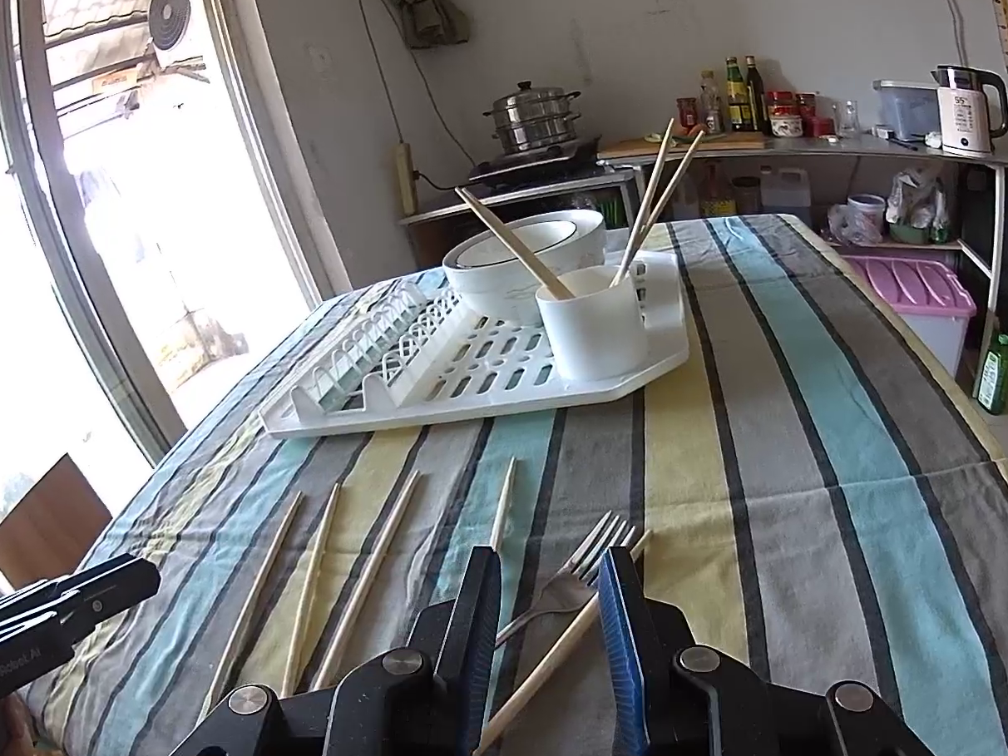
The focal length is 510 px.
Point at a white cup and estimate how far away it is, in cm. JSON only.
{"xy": [597, 336], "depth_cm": 32.5}
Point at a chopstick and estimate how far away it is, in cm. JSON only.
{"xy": [259, 580], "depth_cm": 27.3}
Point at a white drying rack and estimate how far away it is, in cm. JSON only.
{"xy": [422, 359], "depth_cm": 43.6}
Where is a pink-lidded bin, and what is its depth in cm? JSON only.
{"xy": [925, 291], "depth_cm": 108.3}
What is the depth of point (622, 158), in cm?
115.5
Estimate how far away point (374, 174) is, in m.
1.33
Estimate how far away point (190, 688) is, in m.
0.21
